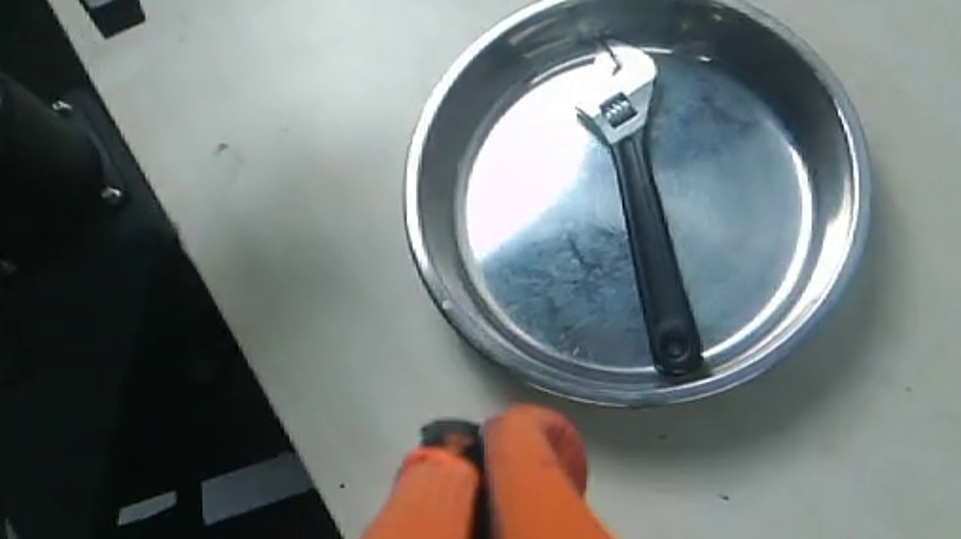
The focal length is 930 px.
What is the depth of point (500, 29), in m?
0.527
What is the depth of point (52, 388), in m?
0.527
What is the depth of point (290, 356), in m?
0.518
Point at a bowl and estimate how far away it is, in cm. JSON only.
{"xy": [436, 278], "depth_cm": 48.3}
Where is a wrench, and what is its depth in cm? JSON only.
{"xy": [642, 220], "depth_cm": 48.9}
